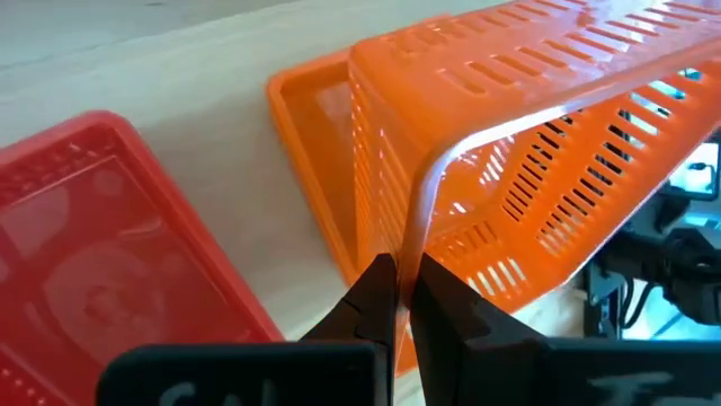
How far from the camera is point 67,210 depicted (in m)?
0.181

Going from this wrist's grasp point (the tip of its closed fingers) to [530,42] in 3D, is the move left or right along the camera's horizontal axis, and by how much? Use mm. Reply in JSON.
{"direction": "right", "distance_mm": 33}

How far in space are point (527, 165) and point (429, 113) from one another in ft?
0.488

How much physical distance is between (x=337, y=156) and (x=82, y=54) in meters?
0.145

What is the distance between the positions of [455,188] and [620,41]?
0.432 feet

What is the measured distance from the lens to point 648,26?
9.8 cm

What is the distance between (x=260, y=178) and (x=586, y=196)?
7.14 inches

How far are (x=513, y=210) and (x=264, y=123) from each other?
15.8 centimetres

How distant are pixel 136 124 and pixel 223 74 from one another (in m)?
0.054

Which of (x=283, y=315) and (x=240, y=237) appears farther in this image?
(x=283, y=315)

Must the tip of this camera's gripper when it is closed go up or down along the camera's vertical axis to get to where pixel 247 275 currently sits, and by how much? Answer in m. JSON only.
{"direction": "down", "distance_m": 0.025}

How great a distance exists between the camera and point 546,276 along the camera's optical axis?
203mm

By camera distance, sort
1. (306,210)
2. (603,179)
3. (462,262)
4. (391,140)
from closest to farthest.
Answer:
(391,140) → (603,179) → (462,262) → (306,210)

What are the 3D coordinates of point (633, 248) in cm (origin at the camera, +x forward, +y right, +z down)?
(46.6, 34.8, 5.4)

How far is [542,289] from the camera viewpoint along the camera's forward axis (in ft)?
0.660

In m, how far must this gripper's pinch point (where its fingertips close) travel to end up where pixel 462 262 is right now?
0.114

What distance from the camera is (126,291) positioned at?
199mm

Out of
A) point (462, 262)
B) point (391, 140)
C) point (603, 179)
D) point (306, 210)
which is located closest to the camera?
point (391, 140)

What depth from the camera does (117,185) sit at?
0.190m

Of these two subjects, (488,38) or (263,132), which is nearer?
(488,38)

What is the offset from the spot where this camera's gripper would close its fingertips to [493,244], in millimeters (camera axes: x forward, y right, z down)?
(107, 67, 3)

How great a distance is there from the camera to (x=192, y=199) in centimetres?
21.0

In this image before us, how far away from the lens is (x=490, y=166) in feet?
0.693

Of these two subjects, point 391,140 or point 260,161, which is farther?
point 260,161

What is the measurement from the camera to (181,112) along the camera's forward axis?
0.202 metres

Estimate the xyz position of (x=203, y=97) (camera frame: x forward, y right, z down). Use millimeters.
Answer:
(206, -92, -62)

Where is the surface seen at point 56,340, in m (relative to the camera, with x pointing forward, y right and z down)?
(0.187, -0.160, 0.069)
